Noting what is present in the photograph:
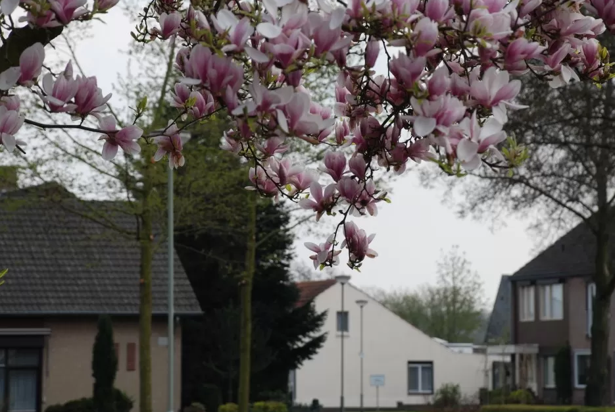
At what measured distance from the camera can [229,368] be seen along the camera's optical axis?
116 ft

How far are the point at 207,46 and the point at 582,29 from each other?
4.56 ft

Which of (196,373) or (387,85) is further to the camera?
(196,373)

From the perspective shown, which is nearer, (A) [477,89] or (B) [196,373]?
(A) [477,89]

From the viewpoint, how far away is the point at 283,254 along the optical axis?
121ft

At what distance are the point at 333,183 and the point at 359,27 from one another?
1.22 m

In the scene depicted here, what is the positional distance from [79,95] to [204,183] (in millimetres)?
19881

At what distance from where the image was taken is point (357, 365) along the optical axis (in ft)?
214

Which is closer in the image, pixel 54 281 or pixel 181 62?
pixel 181 62

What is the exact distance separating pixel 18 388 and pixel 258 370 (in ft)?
24.1

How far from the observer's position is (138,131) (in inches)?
163

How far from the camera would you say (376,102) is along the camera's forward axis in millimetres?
4403

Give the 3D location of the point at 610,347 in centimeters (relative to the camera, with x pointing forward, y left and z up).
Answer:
(5174, -1400, -654)

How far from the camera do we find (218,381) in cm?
3714

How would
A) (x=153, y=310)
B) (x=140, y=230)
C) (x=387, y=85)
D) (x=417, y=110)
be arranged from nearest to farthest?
(x=417, y=110) < (x=387, y=85) < (x=140, y=230) < (x=153, y=310)

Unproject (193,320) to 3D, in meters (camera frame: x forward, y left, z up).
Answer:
(37.62, 3.82, -3.83)

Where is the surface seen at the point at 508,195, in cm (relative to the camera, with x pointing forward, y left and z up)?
(3270, -585, 30)

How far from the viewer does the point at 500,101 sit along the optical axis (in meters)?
3.47

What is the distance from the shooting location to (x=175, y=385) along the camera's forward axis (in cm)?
3544

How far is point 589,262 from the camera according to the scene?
5266 cm

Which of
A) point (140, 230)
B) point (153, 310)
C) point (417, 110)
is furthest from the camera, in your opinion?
point (153, 310)

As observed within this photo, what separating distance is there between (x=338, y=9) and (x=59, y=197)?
2041cm

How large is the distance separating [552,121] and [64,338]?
17168 millimetres
